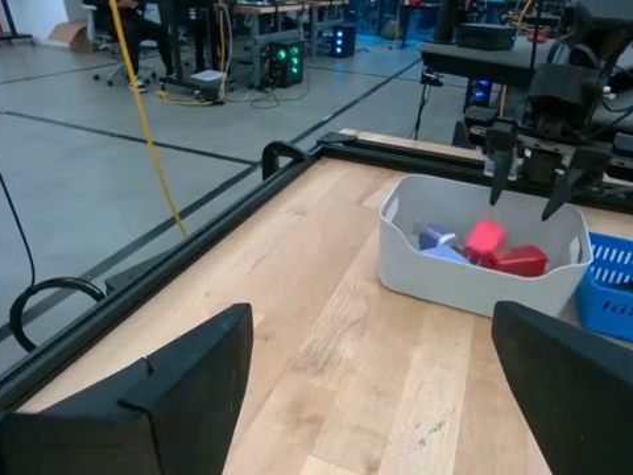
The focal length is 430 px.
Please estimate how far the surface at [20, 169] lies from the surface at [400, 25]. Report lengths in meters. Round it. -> 4.8
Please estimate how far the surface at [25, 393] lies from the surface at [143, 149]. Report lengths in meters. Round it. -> 3.0
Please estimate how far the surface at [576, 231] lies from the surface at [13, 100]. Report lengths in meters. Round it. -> 4.8
